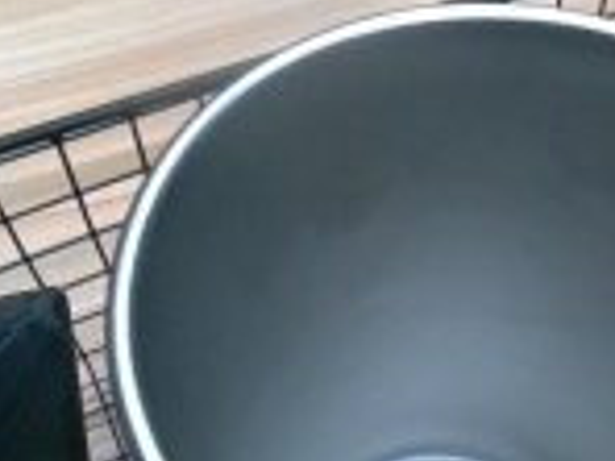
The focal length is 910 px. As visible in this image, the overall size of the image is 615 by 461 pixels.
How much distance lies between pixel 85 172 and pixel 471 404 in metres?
0.130

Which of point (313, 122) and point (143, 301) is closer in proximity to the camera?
point (143, 301)

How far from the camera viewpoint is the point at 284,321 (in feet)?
0.452

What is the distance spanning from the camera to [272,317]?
13.4cm

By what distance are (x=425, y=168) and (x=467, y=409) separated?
0.199 feet

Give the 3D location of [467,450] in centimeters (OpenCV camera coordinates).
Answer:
(3.3, 4.5, 17.9)

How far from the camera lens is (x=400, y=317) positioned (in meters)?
0.156

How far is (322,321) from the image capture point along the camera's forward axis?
0.146m

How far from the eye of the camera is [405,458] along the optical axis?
181mm

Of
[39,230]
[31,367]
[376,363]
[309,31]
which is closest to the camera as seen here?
[31,367]

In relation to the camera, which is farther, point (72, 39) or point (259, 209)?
point (72, 39)

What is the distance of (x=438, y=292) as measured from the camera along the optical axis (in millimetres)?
153

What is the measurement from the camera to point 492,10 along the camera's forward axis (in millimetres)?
115

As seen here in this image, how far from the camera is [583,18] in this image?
113 millimetres

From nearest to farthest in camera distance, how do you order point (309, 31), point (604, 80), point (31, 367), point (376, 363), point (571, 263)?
1. point (31, 367)
2. point (604, 80)
3. point (571, 263)
4. point (376, 363)
5. point (309, 31)

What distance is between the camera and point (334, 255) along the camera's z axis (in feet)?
0.454

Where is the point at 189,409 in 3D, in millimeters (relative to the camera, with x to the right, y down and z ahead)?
(-13, 21, 107)

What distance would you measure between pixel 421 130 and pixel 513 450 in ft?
0.258

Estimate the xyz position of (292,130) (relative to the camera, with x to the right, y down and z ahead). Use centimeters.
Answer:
(-0.1, -1.3, 11.6)

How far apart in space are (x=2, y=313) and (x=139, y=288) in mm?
12

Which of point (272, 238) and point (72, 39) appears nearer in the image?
point (272, 238)
